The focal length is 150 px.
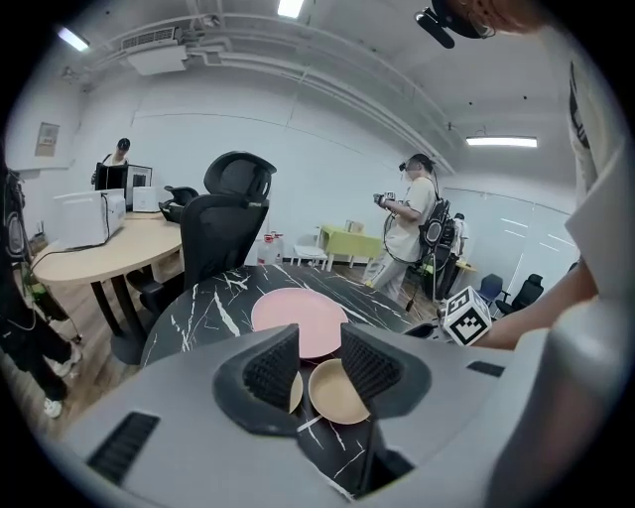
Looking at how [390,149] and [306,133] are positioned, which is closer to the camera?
[306,133]

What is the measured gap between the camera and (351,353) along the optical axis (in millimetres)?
84

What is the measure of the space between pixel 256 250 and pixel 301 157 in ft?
4.971

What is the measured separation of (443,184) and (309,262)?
3.886 meters

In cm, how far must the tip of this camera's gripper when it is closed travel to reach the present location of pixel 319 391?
21.0

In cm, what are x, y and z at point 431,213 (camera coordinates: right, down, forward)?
(96.0, -33.8, 106.8)

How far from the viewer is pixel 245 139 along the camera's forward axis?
1.668 m

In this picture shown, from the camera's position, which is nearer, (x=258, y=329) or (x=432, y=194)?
(x=258, y=329)

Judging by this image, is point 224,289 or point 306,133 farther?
point 306,133

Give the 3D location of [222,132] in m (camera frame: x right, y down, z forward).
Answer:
(-1.313, -1.682, 1.523)

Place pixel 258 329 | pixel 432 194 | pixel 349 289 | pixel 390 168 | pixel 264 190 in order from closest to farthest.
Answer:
pixel 258 329
pixel 264 190
pixel 349 289
pixel 432 194
pixel 390 168

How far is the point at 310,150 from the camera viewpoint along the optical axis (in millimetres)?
2005

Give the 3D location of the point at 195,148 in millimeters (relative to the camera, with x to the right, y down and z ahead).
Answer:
(-1679, -1458, 1465)

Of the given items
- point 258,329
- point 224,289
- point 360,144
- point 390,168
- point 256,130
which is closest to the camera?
point 258,329

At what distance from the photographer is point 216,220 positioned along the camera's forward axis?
0.427 metres

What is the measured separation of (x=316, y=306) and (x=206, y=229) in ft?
1.375

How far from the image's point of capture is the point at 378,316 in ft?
1.551

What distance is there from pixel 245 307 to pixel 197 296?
0.153 meters

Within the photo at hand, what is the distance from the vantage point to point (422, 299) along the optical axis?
221.2 cm

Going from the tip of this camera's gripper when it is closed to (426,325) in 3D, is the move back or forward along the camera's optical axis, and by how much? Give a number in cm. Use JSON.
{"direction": "forward", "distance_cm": 16.3}

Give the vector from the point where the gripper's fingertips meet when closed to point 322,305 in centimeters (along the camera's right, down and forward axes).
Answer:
(0.9, 10.7, 34.1)

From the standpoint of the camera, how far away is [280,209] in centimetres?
214.5

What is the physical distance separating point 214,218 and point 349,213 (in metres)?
2.398

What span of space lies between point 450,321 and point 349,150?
274.9 centimetres

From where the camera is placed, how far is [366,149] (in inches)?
90.04

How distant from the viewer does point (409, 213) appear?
103.4 centimetres

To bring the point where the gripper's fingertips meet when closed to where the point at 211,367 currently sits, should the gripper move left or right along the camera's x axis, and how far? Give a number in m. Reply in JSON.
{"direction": "left", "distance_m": 0.050}
